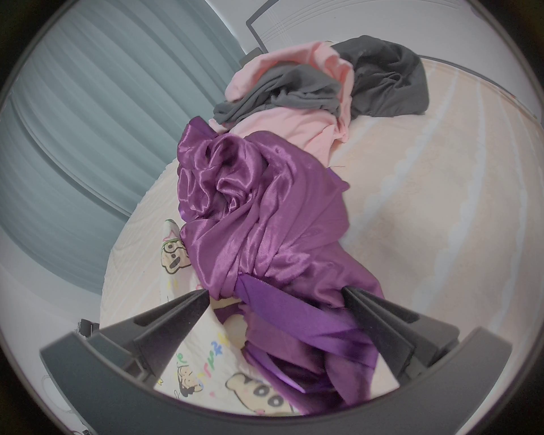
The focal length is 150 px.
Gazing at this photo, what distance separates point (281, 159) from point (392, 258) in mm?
112

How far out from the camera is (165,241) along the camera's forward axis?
0.140m

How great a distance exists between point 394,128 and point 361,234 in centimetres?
16.9

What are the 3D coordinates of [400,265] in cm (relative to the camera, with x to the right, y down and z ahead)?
(9.3, 3.4, 8.1)

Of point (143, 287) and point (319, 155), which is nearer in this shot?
point (319, 155)

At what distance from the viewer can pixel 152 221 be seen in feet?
1.315

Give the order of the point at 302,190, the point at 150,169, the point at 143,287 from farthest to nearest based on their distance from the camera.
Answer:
the point at 150,169
the point at 143,287
the point at 302,190

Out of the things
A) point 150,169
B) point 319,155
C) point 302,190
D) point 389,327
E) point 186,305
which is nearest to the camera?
point 389,327

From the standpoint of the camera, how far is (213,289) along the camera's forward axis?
0.325 ft

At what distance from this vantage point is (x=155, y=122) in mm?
815

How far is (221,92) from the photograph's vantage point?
98.2 cm

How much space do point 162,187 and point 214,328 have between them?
0.663 meters

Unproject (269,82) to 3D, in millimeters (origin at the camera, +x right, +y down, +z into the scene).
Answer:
(-2, -139, 119)

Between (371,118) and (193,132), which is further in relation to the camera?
(371,118)

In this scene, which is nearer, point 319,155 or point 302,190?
point 302,190

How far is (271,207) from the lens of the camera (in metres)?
0.102

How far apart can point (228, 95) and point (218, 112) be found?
47 mm

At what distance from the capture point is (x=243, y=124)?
154mm

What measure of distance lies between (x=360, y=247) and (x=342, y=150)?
133 mm

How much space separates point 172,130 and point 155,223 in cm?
99.7

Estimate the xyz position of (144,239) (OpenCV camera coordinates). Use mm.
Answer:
(-391, 69, 365)

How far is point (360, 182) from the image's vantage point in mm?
137

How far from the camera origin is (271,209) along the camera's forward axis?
4.02 inches
